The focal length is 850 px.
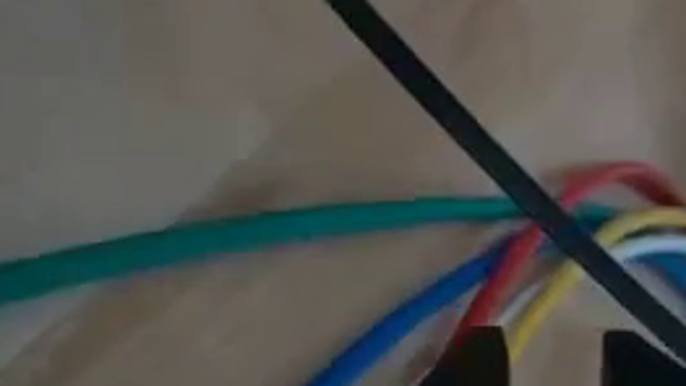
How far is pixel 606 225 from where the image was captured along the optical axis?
7.51 inches

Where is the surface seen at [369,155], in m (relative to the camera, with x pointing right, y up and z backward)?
(0.005, 0.007, -0.148)

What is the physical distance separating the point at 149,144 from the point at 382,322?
5.2 centimetres

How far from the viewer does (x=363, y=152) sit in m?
0.147

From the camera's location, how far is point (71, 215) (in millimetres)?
113

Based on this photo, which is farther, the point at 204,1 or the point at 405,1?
the point at 405,1

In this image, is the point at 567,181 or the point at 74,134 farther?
the point at 567,181

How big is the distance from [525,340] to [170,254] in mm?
80

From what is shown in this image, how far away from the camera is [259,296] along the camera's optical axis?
0.132m

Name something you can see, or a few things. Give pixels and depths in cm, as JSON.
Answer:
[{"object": "ziptie", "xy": [379, 40], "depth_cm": 14.8}]

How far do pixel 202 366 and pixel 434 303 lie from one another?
4.6 centimetres

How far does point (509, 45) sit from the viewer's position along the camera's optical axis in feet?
0.575

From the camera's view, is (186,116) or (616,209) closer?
(186,116)

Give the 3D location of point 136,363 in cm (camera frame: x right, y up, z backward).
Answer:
(-2.8, -2.4, -12.0)

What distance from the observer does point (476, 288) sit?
0.161 m

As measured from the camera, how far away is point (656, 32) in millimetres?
225

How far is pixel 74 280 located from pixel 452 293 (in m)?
0.070

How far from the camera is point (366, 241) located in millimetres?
149
